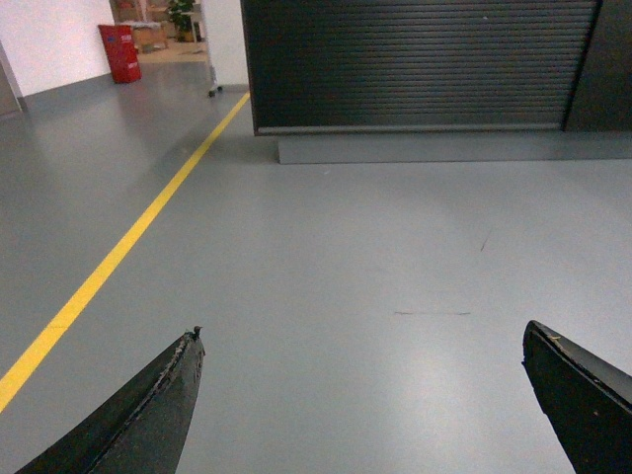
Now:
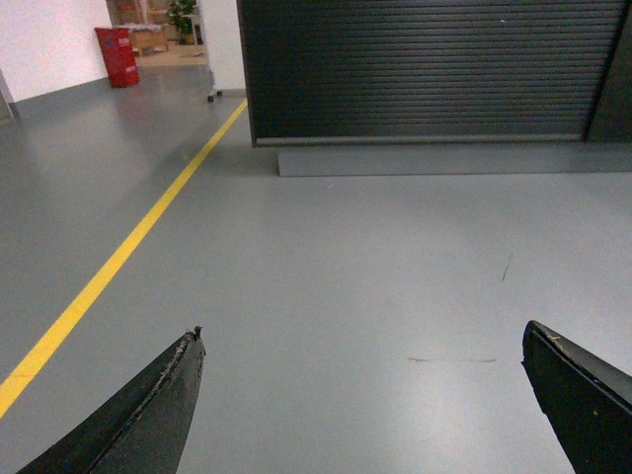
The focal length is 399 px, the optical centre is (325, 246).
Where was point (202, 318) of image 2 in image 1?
[208, 296]
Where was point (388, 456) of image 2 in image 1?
[380, 413]
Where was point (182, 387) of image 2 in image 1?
on the gripper
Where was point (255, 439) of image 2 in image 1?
[259, 399]
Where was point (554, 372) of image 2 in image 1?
on the gripper
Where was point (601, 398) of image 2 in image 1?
on the gripper
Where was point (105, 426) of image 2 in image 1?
on the gripper
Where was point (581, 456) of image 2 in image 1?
on the gripper
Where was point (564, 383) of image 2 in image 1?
on the gripper
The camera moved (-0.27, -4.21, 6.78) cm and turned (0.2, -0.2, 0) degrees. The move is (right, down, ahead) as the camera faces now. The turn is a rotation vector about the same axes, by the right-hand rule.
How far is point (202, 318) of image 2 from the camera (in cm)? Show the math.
In image 1: (208, 296)
Lens distortion: small
With the camera's turn undone = (208, 296) rotated by (-0.2, 0.2, 0) degrees = (209, 297)
Disparity in y = 297 − 318 = -21 px
Pixels from centre = 297 − 246 = 51 px
Depth = (focal length × move down − pixels from centre × move ahead) / disparity = (399 × (-4.21) − 51 × 6.78) / (-21) = (-1679.79 − 345.78) / (-21) = -2025.57 / (-21) = 96.5 cm
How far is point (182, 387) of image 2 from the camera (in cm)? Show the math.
In image 1: it moves with the camera, so can't triangulate
Depth by eye ≈ 8.7 cm
